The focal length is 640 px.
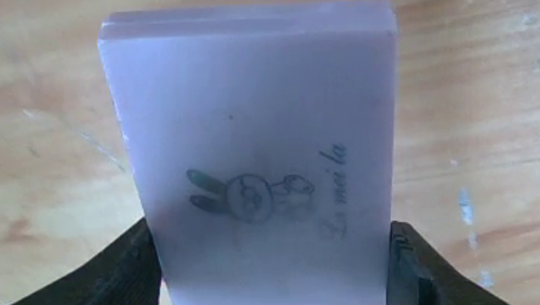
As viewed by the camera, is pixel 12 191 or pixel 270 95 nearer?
pixel 270 95

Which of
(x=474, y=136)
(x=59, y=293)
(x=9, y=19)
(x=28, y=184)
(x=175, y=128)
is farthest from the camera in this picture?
(x=28, y=184)

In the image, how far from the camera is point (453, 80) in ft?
0.766

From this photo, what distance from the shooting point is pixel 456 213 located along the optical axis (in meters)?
0.247

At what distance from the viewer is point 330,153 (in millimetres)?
121

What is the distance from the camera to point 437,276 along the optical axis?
106 millimetres

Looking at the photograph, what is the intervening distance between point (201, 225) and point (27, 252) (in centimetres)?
21.7

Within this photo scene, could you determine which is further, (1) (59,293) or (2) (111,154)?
(2) (111,154)

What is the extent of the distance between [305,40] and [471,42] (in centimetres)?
13.9

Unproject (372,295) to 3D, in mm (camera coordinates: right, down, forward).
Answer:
(24, 33, 146)

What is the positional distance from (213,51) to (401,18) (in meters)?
0.140

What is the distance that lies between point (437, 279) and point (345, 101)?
0.035 metres

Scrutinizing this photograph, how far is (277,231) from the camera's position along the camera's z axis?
0.440 ft

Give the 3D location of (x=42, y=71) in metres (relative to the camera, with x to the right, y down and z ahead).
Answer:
(-0.101, -0.036, 0.288)

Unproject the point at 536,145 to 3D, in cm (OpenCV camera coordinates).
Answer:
(9.9, -0.2, 23.1)

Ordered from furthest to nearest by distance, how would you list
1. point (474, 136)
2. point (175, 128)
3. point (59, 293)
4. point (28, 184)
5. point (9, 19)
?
point (28, 184), point (9, 19), point (474, 136), point (175, 128), point (59, 293)

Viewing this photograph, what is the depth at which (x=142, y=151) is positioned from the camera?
0.409 feet

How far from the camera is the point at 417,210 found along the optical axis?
252mm

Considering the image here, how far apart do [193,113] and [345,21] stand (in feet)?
0.106

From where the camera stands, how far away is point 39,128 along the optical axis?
297mm

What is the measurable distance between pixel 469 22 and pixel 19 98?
0.656 feet

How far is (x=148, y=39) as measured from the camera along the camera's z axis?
11.0 centimetres

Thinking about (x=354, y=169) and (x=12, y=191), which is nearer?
(x=354, y=169)
